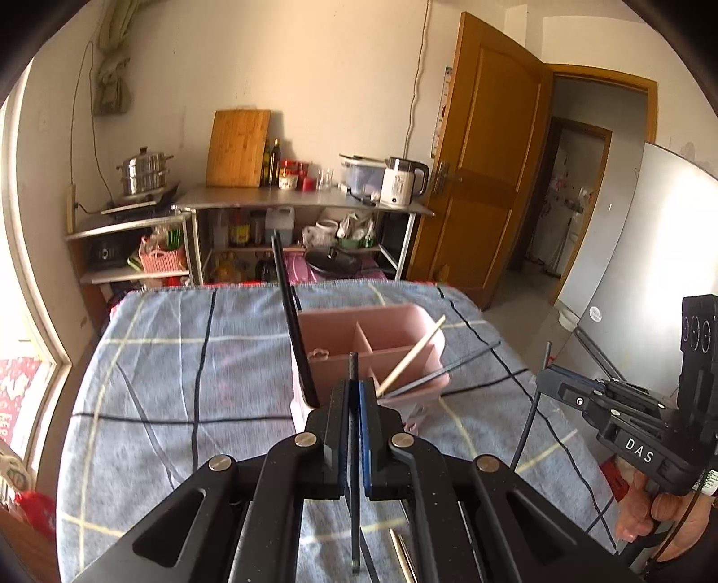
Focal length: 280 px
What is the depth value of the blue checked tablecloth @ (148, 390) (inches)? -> I'd estimate 11.5 in.
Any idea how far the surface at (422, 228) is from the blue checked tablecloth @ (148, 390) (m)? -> 1.424 m or so.
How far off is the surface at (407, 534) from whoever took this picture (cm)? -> 21.4 cm.
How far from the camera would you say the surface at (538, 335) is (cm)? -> 190.1 cm, roughly.
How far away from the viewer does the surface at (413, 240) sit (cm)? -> I'd estimate 148.7 cm.
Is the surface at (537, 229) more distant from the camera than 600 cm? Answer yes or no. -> No
